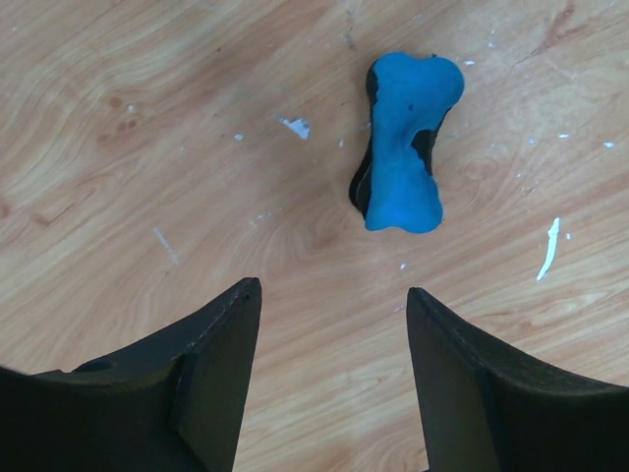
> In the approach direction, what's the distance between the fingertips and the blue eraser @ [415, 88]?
2.7 inches
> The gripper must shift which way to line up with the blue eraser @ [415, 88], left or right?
right
